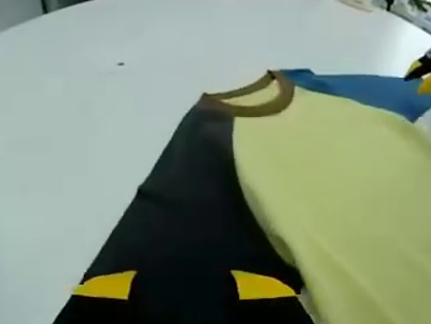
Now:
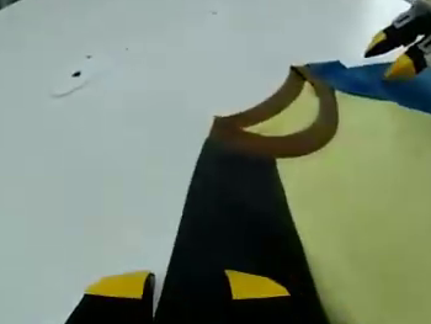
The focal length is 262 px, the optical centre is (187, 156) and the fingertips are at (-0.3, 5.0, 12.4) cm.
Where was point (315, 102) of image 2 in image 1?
[277, 90]
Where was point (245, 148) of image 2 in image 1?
[216, 109]
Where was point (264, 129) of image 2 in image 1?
[235, 101]
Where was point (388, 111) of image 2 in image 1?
[345, 105]
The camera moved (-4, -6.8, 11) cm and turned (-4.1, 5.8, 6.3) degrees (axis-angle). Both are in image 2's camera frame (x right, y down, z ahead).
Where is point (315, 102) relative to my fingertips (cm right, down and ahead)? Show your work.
In image 1: (277, 90)
Lens distortion: too large to triangulate
Estimated depth ~ 20.8 cm
Right of the camera ~ 11.3 cm
Down from the camera ~ -4.7 cm
Offset = (right, down, depth) - fingertips = (11.3, -4.7, 20.8) - (-0.3, 5.0, 12.4) = (11.6, -9.7, 8.4) cm
Between the fingers? no
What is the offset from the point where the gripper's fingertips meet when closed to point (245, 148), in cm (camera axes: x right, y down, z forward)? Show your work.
In image 1: (216, 109)
Lens distortion: small
With the camera's turn undone = (216, 109) rotated by (4.1, -5.8, -6.3) degrees = (183, 88)
Parallax in x = 183 - 245 = -62 px
Pixels from centre = 183 - 187 = -4 px
Depth = (focal length * move right - pixels from centre * move ahead) / parallax = (262 * (-4) - (-4) * 11) / (-62) = (-1048 - (-44)) / (-62) = -1004 / (-62) = 16.2 cm
Right of the camera = (x - centre x) * depth / focal length = (245 - 187) * 16.2 / 262 = 3.6 cm
Down from the camera = (y - centre y) * depth / focal length = (148 - 156) * 16.2 / 262 = -0.5 cm
Offset = (right, down, depth) - fingertips = (3.6, -0.5, 16.2) - (-0.3, 5.0, 12.4) = (3.9, -5.5, 3.8) cm
Between the fingers? no
